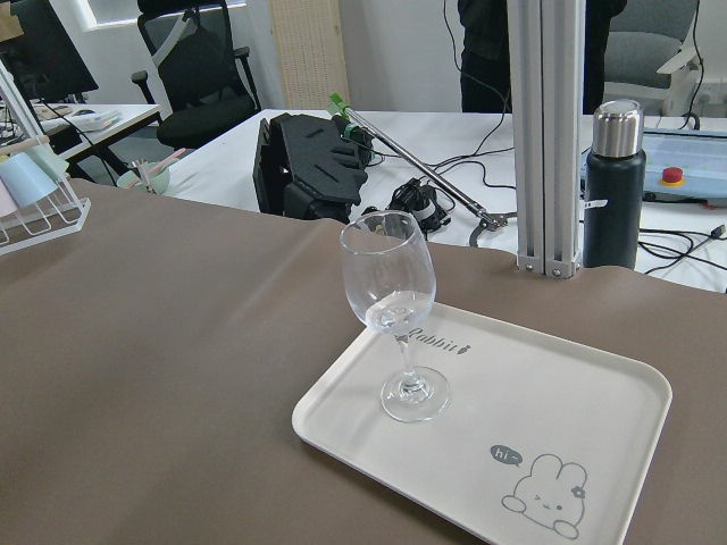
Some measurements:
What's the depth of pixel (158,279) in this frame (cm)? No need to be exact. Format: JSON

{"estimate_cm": 81}

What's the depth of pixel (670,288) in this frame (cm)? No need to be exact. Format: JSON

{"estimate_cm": 57}

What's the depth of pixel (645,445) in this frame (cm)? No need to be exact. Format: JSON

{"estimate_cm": 43}

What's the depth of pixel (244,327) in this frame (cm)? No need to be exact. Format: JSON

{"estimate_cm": 67}

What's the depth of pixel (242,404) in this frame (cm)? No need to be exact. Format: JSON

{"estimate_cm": 57}

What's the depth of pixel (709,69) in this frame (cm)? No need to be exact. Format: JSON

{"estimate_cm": 208}

